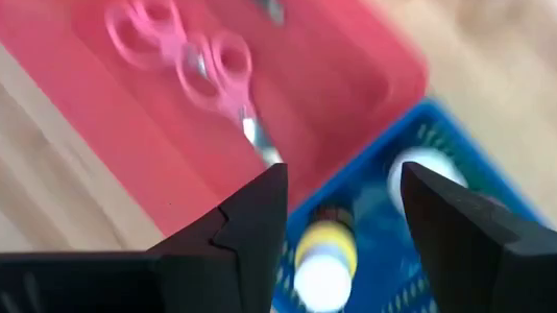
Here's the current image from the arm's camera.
**Would a robot that picked up the white cap located at column 322, row 278 and carried it to the blue tray located at column 389, row 290 need to move it farther from the camera or closer to the camera?**
farther

**Based on the image, should the gripper go right or left to line up with the blue tray located at column 389, row 290?**
right

